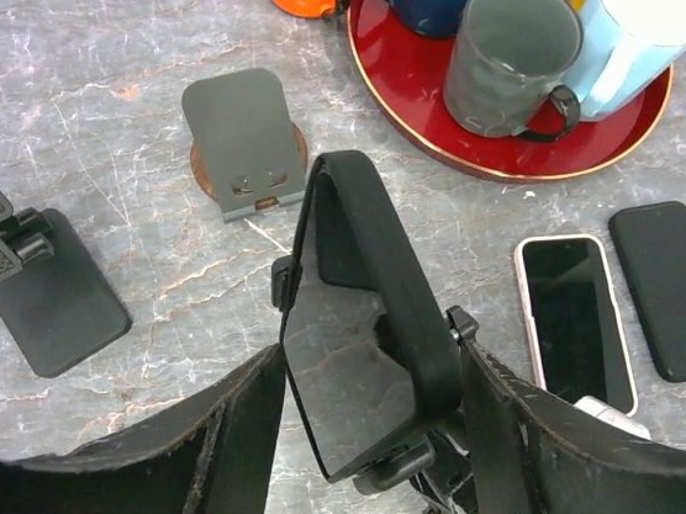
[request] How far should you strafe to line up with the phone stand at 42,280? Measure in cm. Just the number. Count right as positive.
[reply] -24.0
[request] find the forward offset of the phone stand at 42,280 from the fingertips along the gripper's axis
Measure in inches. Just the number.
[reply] 5.9
